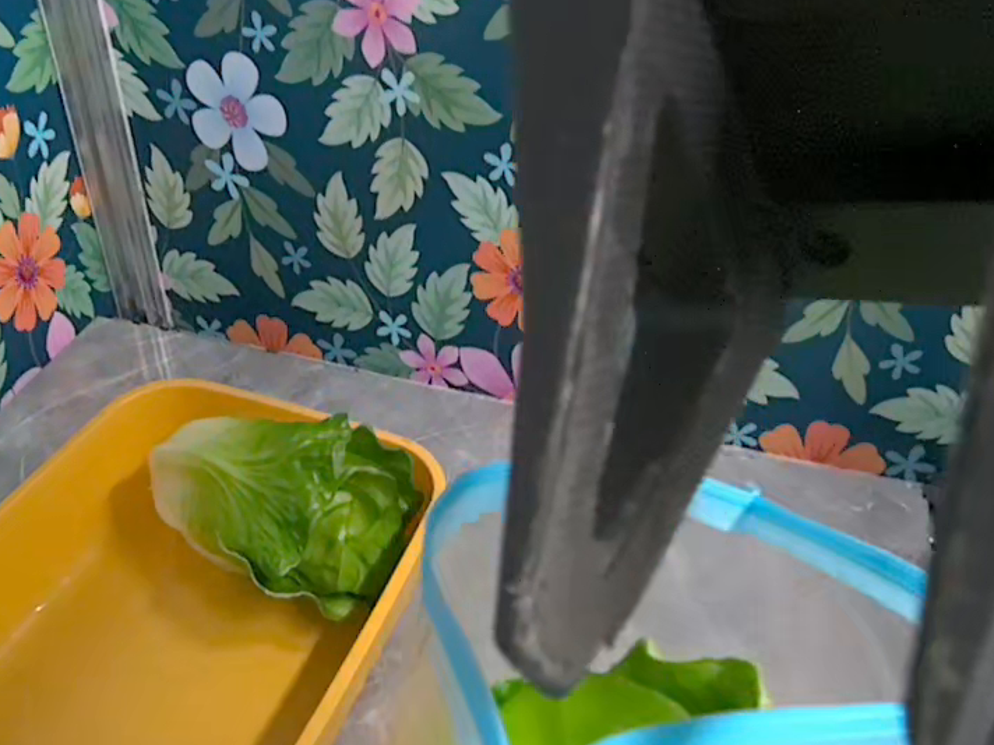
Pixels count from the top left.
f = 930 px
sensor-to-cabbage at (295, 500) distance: 54.2 centimetres
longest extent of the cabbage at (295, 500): 16.1 centimetres
